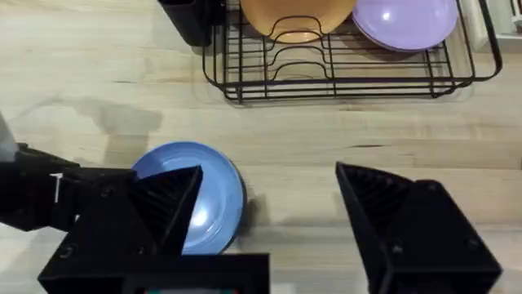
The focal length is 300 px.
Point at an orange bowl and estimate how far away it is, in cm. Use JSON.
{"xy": [287, 20], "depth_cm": 47.9}
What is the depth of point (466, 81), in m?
0.409
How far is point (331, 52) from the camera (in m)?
0.506
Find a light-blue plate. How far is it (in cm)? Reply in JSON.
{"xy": [218, 208], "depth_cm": 43.5}
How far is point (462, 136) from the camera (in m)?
0.472
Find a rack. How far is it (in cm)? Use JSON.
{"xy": [338, 66], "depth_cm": 50.2}
